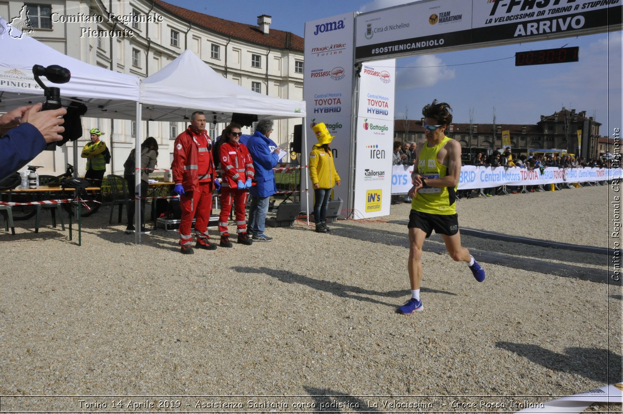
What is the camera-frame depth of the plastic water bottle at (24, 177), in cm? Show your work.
Edge pixels: (25, 169), (25, 188)
True size parallel to the image plane: about 34.5 cm
Size in the image = 188 - 169 = 19 px
Focal length: about 460 px
Distance from the camera = focal length * true size / size in the image = 460 * 34.5 / 19 = 835.3 cm
